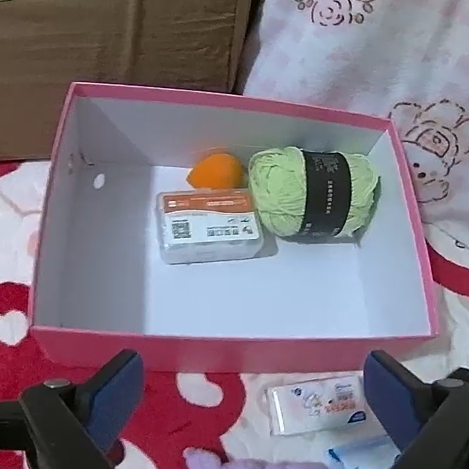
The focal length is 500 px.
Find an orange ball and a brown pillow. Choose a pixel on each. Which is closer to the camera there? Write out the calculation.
Orange ball: pixel (218, 170), depth ≈ 44.2 cm
Brown pillow: pixel (8, 5), depth ≈ 34.6 cm
Compare the depths: 34.6 < 44.2
Closer: brown pillow
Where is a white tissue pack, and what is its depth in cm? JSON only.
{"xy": [317, 404], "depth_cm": 37.7}
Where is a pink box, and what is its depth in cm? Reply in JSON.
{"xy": [236, 347], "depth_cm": 32.4}
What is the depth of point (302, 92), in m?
0.416
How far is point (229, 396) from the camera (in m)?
0.386
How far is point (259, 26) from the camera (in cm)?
39.5
